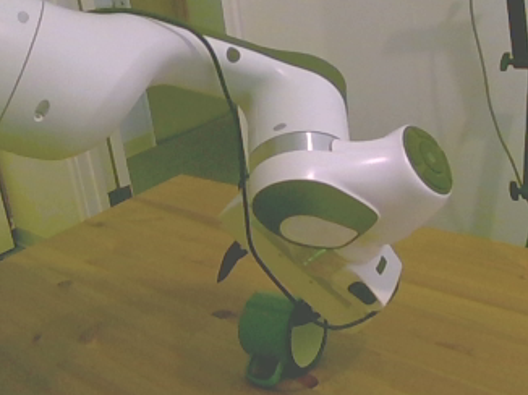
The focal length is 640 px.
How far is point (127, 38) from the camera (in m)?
0.468
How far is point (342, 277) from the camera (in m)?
0.635
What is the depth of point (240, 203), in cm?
68.2
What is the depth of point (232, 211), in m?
0.693
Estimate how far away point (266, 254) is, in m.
0.704
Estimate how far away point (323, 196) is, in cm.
52.2
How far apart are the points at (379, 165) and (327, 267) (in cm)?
14.9
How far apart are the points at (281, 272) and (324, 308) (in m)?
0.062
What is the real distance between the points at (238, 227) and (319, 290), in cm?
11.1
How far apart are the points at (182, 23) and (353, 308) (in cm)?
35.8
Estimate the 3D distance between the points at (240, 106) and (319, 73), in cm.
8.3
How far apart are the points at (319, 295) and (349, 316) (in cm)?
3.8
